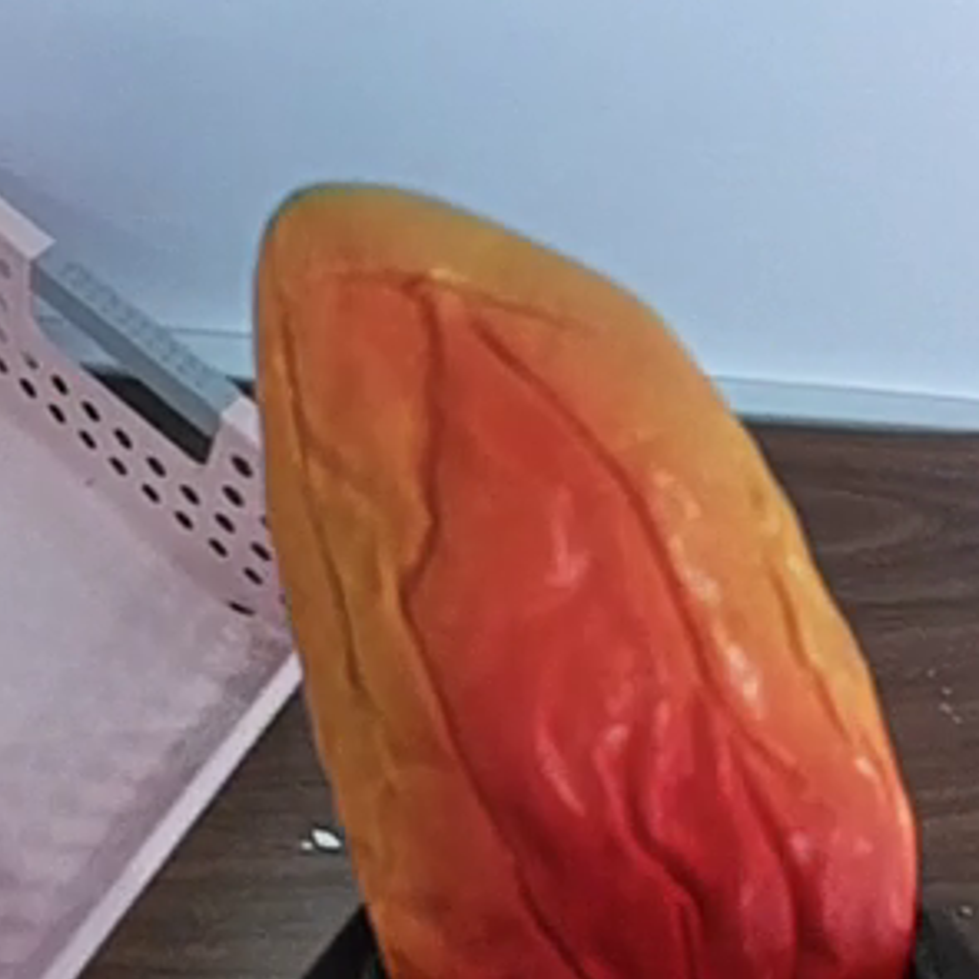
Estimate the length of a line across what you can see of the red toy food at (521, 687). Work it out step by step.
True size ≈ 4.2 cm
Edge pixels: (319, 747), (828, 597)
Apparent size = √((828 - 319)² + (747 - 597)²) = 531 px
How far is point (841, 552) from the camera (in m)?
0.493
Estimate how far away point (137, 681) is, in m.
0.322
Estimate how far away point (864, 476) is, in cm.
53.0
